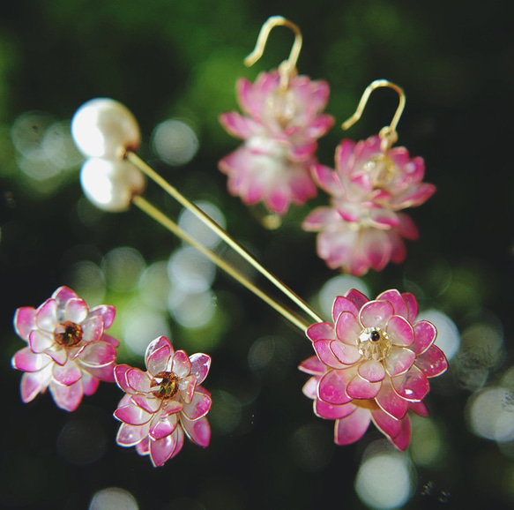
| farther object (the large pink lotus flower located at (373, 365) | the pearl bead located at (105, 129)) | The pearl bead |
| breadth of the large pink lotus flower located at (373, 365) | 2.5 cm |
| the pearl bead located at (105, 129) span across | 1.5 cm |
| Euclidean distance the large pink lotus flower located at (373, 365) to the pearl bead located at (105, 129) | 7.3 cm |
